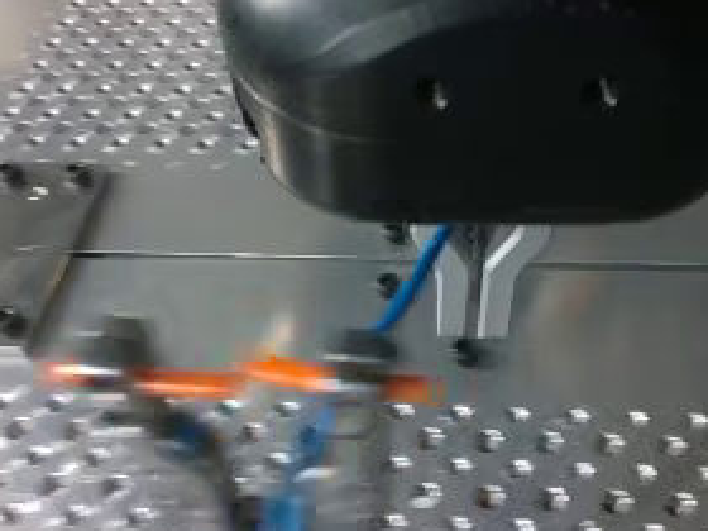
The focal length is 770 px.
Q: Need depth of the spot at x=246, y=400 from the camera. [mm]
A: Roughly 272 millimetres.
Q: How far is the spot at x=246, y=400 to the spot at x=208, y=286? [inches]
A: It's about 2.2 inches.
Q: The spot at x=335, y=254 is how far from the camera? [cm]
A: Close to 31.5 centimetres.
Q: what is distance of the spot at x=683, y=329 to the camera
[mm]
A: I'd say 277 millimetres.
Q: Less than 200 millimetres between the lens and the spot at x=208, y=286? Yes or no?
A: No
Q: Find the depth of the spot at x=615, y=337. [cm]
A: Looks like 27.7 centimetres.
